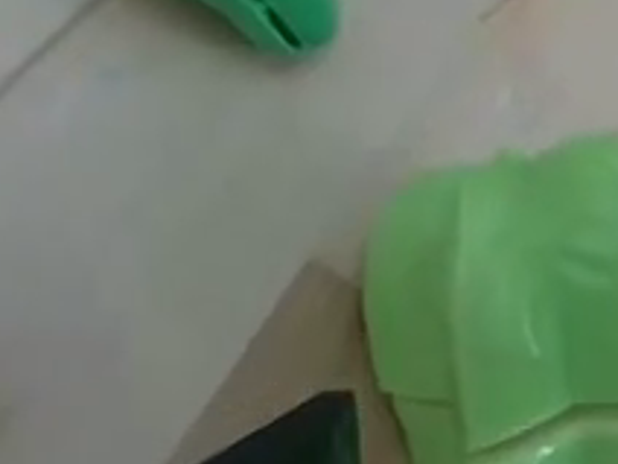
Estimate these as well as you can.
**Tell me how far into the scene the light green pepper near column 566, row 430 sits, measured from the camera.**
10.9 cm

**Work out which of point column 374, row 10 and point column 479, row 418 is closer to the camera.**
point column 479, row 418

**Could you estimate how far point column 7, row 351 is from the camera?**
12.2 cm

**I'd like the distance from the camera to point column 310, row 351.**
13.6 cm

